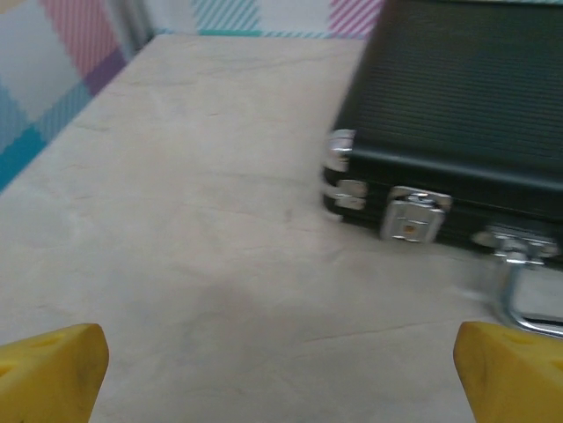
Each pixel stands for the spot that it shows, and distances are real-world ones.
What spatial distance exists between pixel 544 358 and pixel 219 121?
0.908ft

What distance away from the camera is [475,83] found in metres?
0.197

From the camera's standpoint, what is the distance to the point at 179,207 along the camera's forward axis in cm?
23.9

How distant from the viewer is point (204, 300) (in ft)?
0.631

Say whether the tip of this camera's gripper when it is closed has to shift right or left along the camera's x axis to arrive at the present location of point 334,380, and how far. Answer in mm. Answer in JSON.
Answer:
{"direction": "right", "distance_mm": 27}

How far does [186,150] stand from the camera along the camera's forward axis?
27.9 cm

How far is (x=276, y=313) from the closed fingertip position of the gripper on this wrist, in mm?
94

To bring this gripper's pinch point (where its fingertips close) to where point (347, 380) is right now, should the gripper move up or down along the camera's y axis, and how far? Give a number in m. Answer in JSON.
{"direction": "down", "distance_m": 0.043}

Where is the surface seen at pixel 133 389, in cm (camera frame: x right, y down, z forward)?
(-6.9, 8.5, 16.5)

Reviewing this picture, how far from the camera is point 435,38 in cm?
23.4

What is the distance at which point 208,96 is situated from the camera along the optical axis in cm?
32.9

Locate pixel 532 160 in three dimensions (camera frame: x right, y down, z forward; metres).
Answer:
(0.117, -0.024, 0.157)

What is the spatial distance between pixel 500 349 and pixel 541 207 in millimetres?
109

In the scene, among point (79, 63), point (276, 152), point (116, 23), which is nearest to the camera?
point (276, 152)

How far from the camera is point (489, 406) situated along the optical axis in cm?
8.0

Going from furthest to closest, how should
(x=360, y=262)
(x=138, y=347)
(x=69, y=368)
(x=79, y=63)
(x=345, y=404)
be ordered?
(x=79, y=63), (x=360, y=262), (x=138, y=347), (x=345, y=404), (x=69, y=368)

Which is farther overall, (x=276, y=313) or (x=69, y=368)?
(x=276, y=313)

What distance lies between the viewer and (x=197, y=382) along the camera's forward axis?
0.165 m

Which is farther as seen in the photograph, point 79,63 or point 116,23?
point 116,23

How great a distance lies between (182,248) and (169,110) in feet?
0.523

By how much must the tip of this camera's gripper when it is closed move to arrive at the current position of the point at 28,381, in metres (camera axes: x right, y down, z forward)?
(-0.049, -0.003, -0.027)

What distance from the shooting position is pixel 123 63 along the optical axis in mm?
464

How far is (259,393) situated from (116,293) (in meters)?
0.100

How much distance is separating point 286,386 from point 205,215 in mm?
119

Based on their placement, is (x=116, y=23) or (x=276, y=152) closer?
(x=276, y=152)

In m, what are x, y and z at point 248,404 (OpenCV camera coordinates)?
(-0.013, 0.088, 0.157)
